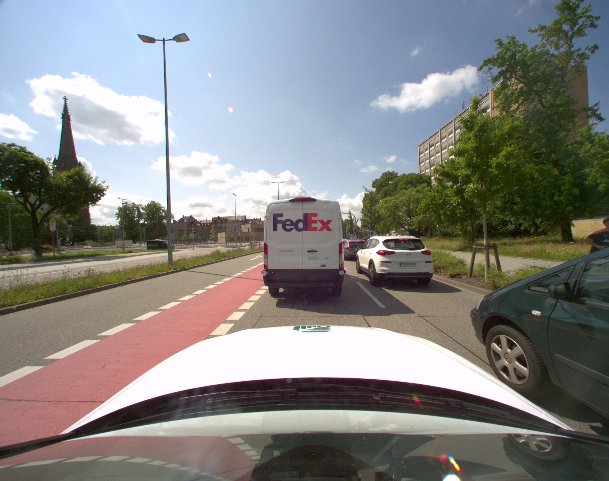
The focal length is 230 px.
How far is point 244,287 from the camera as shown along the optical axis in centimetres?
737

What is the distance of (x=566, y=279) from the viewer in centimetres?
179

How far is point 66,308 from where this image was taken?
17.1 feet

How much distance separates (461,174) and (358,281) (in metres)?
4.73

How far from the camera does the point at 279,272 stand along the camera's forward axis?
5.45m

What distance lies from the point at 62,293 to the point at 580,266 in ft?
32.5

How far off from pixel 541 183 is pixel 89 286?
2408 cm

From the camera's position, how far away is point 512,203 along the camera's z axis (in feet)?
59.0

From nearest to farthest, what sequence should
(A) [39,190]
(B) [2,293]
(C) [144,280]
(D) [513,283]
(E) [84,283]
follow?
(D) [513,283]
(B) [2,293]
(E) [84,283]
(C) [144,280]
(A) [39,190]

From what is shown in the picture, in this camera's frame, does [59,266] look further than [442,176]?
Yes

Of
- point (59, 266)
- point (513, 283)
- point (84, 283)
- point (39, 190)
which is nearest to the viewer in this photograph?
point (513, 283)

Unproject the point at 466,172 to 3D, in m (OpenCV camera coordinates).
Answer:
(4.89, -2.03, 7.08)

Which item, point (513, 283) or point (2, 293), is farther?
point (2, 293)

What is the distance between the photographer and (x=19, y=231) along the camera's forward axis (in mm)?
75079

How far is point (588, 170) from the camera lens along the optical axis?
12.5m

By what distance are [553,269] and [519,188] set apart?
60.2 feet

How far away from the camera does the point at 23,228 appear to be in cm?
7603

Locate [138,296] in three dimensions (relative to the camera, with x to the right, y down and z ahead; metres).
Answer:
(-4.66, 1.56, 6.23)

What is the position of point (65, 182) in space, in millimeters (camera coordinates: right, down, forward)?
(-25453, -5838, 23813)

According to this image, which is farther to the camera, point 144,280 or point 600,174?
point 600,174

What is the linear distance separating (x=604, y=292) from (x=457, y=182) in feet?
21.2

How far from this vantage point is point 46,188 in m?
22.5

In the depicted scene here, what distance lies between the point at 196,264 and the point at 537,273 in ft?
45.4
